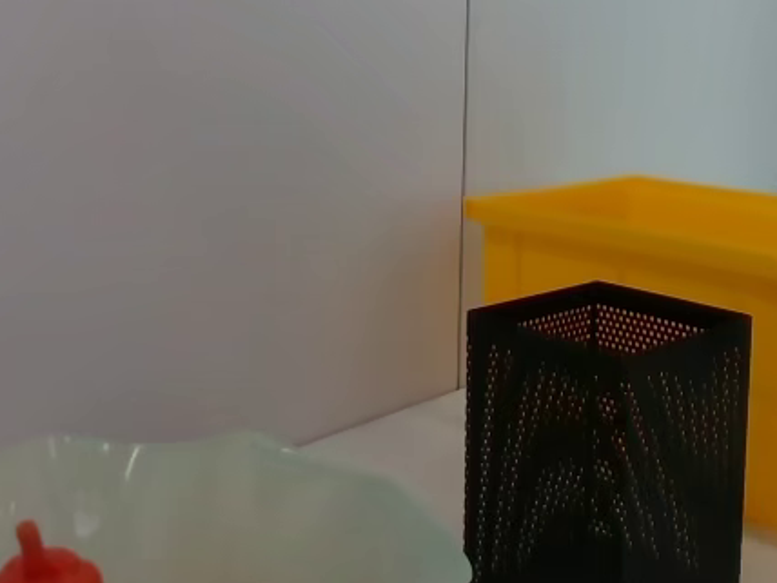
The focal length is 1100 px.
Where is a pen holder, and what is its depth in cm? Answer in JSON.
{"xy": [607, 478], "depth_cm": 33.9}
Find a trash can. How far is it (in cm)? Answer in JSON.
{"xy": [757, 287], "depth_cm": 44.0}
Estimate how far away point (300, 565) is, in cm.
36.8
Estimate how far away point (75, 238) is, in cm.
43.1
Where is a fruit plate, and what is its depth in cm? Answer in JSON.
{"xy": [287, 505], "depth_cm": 37.9}
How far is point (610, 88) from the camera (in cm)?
69.9
